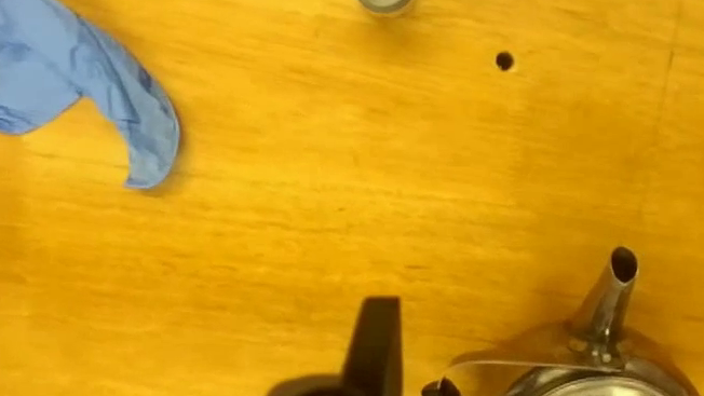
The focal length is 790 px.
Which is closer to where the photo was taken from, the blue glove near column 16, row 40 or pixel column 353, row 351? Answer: Pixel column 353, row 351.
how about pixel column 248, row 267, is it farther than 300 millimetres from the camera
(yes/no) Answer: Yes.
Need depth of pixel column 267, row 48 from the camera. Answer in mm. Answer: 399 millimetres.
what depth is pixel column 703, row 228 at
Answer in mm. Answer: 383 millimetres.
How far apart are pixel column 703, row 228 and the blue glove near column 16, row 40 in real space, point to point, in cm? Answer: 34.4 centimetres.
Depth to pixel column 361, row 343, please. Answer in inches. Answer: 5.3 inches.
